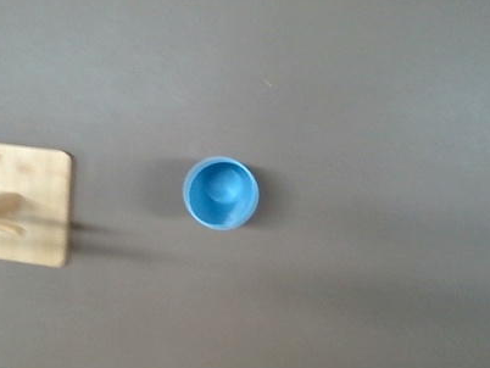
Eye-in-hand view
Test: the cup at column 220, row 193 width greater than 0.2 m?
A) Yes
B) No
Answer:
B)
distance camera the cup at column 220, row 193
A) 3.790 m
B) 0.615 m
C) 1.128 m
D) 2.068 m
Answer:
B)
